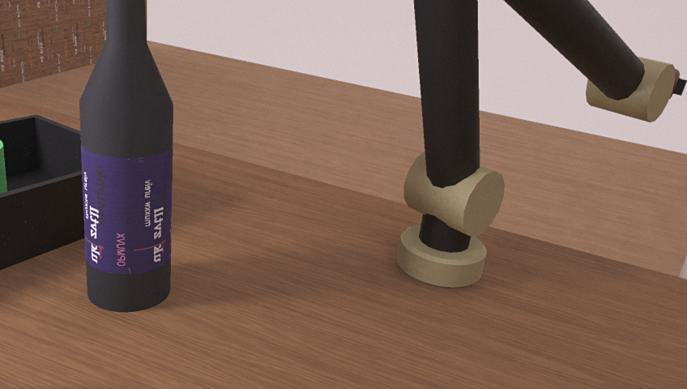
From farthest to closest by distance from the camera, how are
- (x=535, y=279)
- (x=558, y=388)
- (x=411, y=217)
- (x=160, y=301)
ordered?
(x=411, y=217) → (x=535, y=279) → (x=160, y=301) → (x=558, y=388)

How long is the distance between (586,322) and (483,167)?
192 mm

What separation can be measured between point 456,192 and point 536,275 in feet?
0.565

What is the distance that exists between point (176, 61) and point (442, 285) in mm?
4945

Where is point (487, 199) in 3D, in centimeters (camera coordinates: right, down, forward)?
(15.1, 0.6, 67.5)

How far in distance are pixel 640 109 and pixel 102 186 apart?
625mm

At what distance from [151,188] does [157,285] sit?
0.327 ft

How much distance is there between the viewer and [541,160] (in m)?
3.933

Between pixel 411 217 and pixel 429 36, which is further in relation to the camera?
pixel 411 217

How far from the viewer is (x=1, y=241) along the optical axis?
617 mm

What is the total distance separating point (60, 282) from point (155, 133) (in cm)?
19.6

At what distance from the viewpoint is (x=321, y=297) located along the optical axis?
0.648 m

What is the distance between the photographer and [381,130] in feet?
13.571

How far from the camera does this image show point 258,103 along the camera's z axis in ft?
14.372

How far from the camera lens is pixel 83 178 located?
552 millimetres

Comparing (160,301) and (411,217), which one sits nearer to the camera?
(160,301)

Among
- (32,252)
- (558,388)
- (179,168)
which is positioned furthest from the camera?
(179,168)

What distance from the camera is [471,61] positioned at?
0.585 metres

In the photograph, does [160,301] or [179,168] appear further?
[179,168]

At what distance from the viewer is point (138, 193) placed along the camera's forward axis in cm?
54.6

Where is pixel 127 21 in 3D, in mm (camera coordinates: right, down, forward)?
(-171, -137, 509)

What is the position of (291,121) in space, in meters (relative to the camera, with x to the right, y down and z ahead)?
(-0.330, -0.458, 4.068)

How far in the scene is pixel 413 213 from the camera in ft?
2.856
